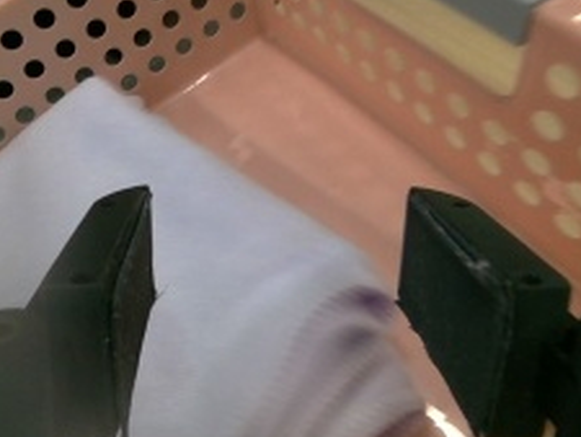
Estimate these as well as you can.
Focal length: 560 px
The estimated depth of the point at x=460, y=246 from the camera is 0.09m.
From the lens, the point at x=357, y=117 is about 0.24m away.
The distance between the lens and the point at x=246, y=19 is 0.26m.
